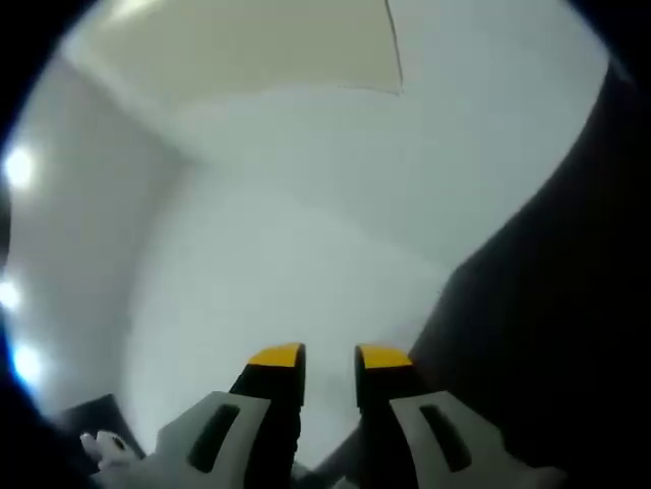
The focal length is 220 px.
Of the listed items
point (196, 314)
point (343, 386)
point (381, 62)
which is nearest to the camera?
point (381, 62)

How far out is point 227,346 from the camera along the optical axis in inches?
28.65

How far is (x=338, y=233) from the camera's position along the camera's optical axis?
2.299ft

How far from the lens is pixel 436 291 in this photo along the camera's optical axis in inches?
21.82

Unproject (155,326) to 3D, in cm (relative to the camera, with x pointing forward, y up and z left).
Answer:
(92.3, -50.2, 105.4)

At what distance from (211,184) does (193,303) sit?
61.8cm

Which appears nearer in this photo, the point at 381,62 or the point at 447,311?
the point at 381,62

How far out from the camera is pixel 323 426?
1.756 feet

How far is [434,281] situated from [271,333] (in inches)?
22.01

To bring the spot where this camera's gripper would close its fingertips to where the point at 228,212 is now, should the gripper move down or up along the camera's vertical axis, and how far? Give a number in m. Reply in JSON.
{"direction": "up", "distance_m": 0.199}

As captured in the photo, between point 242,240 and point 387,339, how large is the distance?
25.51 inches

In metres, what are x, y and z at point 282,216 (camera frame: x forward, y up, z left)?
(0.791, 0.103, 0.172)

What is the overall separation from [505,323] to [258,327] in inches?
29.26

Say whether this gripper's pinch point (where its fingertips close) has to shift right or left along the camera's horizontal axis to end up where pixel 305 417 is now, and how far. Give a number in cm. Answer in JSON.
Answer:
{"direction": "left", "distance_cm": 8.9}

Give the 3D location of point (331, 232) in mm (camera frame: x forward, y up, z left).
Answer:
(709, 37, -9)

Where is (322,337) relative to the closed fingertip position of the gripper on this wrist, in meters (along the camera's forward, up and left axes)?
(0.500, -0.236, 0.028)

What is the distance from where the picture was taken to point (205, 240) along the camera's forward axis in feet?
2.980

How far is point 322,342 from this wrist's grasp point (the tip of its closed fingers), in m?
0.556

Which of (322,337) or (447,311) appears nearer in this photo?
(447,311)

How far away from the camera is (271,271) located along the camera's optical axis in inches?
29.42

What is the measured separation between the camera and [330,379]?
1.909 ft

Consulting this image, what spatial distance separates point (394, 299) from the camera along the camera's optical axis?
1.942ft

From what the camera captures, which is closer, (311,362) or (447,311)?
(447,311)

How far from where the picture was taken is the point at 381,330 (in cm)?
57.8

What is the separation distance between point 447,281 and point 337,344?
377mm

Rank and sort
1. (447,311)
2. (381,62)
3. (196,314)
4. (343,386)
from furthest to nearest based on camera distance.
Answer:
1. (196,314)
2. (343,386)
3. (447,311)
4. (381,62)

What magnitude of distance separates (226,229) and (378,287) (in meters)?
0.680
